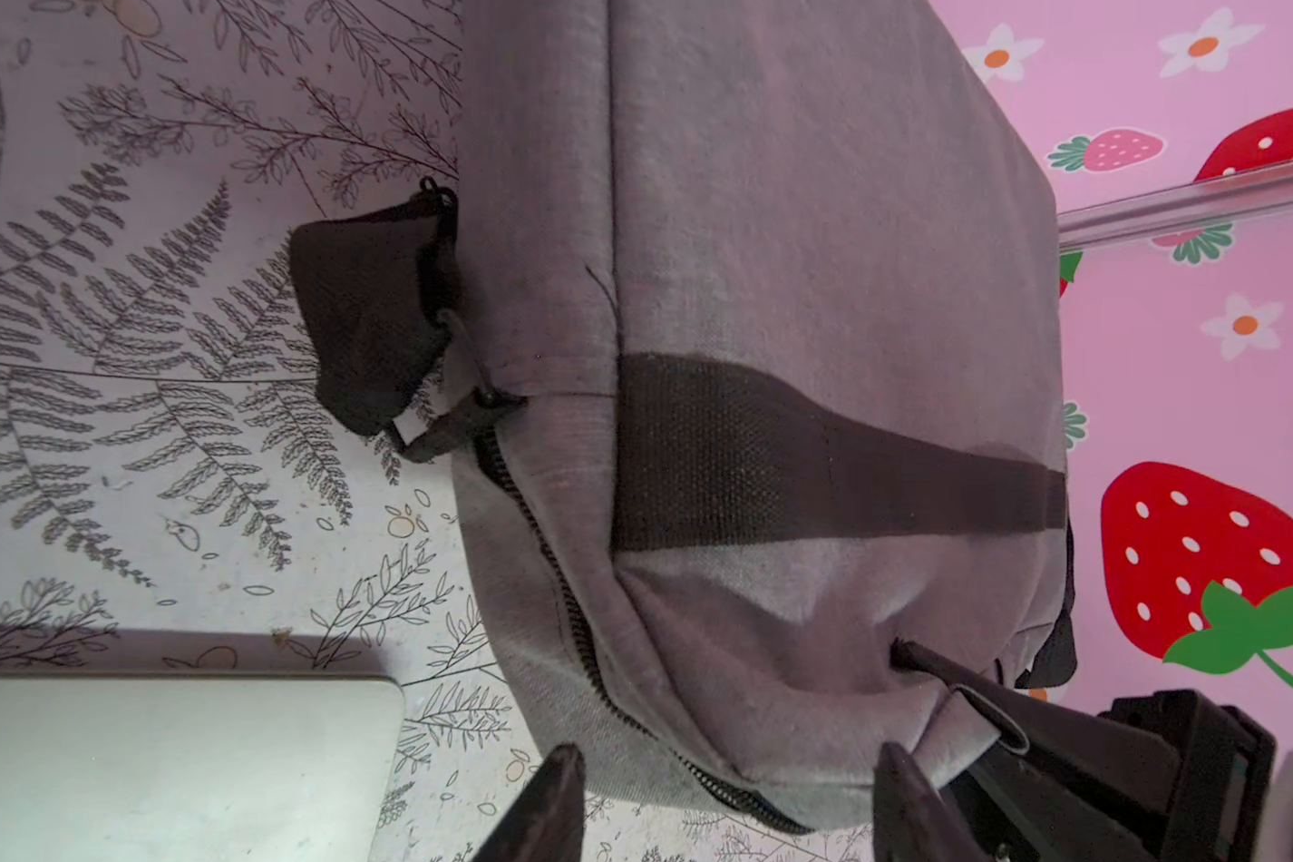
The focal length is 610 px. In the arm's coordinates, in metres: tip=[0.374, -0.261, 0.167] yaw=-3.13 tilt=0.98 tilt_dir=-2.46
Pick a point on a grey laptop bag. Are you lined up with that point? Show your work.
Grey laptop bag: at (780, 182)
Going straight down, the gripper lands at: (617, 709)
Error right in the image: about 0.059 m
Error up in the image: about 0.116 m
Image right, in the arm's axes = (cos(yaw), sin(yaw)) = (cos(-3.13), sin(-3.13)) = (-1.000, -0.012)
Image up, in the arm's axes = (-sin(yaw), cos(yaw)) = (0.012, -1.000)
Move = error right * image right + error up * image up = 0.059 * (-1.000, -0.012) + 0.116 * (0.012, -1.000) = (-0.058, -0.117) m
Goal = tip + move = (0.374, -0.261) + (-0.058, -0.117) = (0.316, -0.378) m
Distance to move = sqrt((-0.058)^2 + (-0.117)^2) = 0.131 m
Lined up (within 0.02 m)? 0.131 >= 0.02, so no
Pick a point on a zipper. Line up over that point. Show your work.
Zipper: at (547, 552)
Going straight down, the gripper lands at: (617, 709)
Error right in the image: about -0.006 m
Error up in the image: about 0.026 m
Image right, in the arm's axes = (cos(yaw), sin(yaw)) = (cos(-3.13), sin(-3.13)) = (-1.000, -0.012)
Image up, in the arm's axes = (-sin(yaw), cos(yaw)) = (0.012, -1.000)
Move = error right * image right + error up * image up = -0.006 * (-1.000, -0.012) + 0.026 * (0.012, -1.000) = (0.006, -0.026) m
Goal = tip + move = (0.374, -0.261) + (0.006, -0.026) = (0.380, -0.287) m
Distance to move = sqrt(0.006^2 + (-0.026)^2) = 0.027 m
Lined up to begin with (within 0.02 m)? 0.027 >= 0.02, so no
